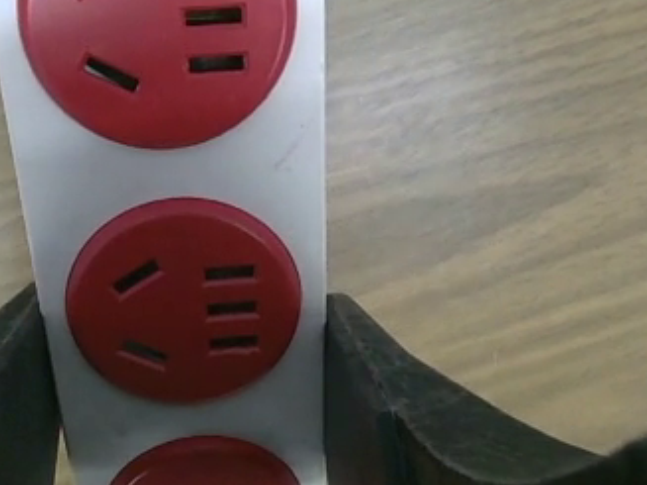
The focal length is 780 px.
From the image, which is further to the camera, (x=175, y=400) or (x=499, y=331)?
(x=499, y=331)

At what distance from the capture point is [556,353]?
19.3 centimetres

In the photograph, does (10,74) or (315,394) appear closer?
(10,74)

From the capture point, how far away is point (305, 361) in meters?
0.130

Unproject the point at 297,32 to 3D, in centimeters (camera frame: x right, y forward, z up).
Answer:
(-0.4, 10.8, 2.9)

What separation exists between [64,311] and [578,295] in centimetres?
12.0

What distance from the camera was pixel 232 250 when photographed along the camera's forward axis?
4.49 inches

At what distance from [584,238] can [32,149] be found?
124 mm

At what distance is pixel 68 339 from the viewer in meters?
0.119

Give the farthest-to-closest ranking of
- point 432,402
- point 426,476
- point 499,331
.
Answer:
point 499,331 > point 432,402 > point 426,476

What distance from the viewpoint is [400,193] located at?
0.164 m

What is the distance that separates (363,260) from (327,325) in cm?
4.1

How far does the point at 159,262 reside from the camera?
4.43 inches

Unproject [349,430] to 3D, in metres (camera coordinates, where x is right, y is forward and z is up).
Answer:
(0.003, 0.107, -0.026)

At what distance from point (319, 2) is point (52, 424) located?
2.60 inches

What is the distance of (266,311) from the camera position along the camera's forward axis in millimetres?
120

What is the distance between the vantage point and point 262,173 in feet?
0.375

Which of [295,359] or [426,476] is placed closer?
[426,476]

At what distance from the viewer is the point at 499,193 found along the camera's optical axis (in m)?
0.169

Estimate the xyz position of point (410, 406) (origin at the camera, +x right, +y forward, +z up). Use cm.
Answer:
(1.0, 9.0, -1.9)

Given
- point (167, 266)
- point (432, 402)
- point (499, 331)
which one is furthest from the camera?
point (499, 331)

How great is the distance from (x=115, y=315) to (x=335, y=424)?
0.122 feet

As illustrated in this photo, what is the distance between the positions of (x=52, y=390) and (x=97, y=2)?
0.064 m
